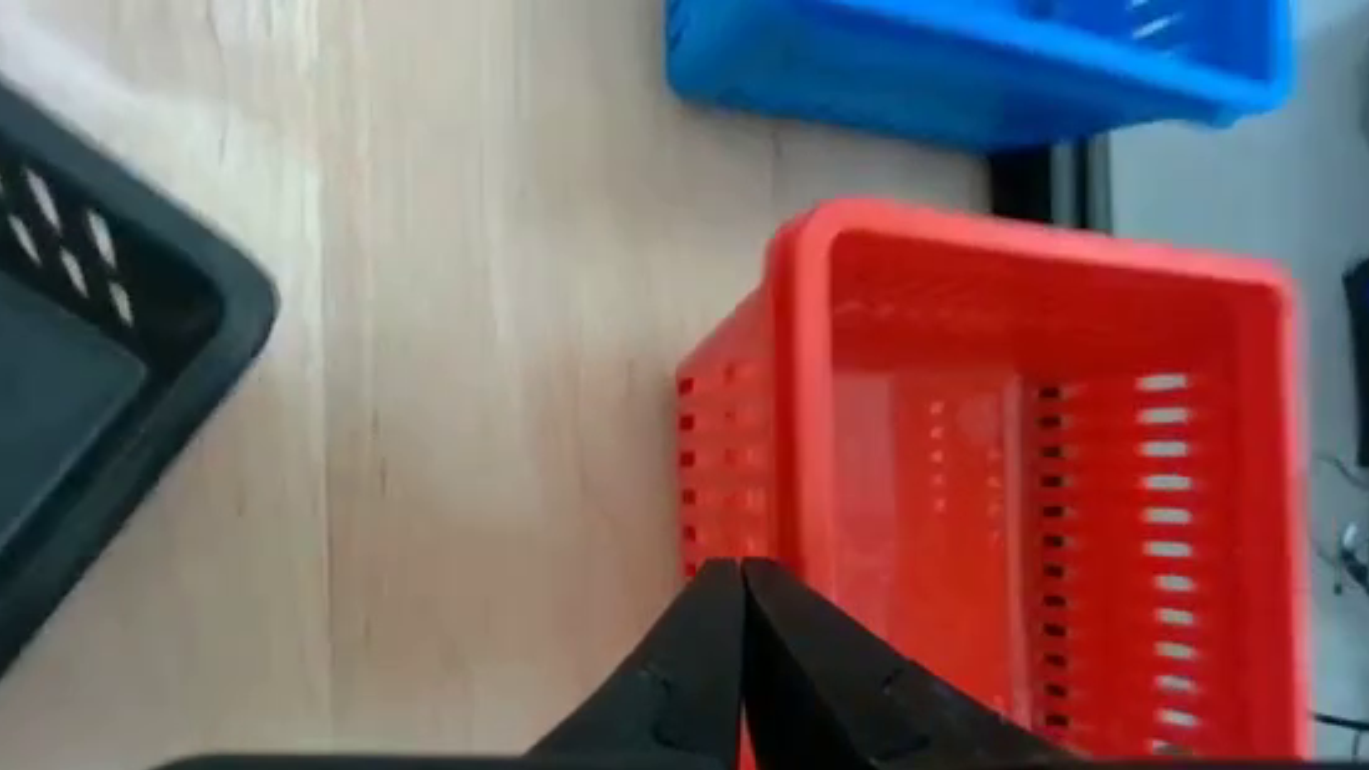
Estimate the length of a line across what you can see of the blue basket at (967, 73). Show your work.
Real size ≈ 11.5 cm
Edge pixels: (669, 75), (1290, 75)
Apparent size = 1290 − 669 = 621 px
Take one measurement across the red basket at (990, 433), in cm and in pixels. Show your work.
Real size ≈ 11.7 cm
Edge pixels: (680, 475), (1304, 483)
Apparent size = √((1304 − 680)² + (483 − 475)²) = 624 px
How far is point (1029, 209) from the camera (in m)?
0.19
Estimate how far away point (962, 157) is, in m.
0.20
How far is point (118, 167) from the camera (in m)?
0.08
